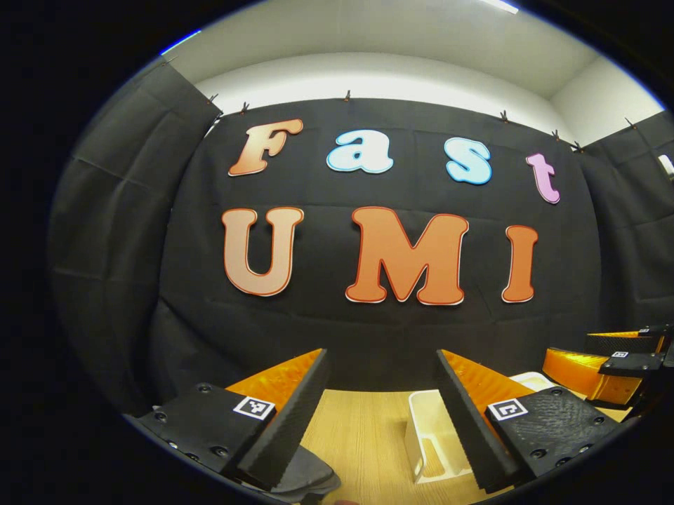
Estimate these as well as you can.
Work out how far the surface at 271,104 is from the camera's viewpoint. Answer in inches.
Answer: 35 inches from the camera.
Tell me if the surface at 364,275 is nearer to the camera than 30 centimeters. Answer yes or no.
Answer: No
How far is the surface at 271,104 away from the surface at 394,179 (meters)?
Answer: Somewhere around 0.82 meters.
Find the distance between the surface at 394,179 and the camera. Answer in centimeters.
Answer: Maybe 72 centimeters.
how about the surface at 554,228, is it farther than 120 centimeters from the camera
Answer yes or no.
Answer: No
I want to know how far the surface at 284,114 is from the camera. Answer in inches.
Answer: I'd say 33 inches.
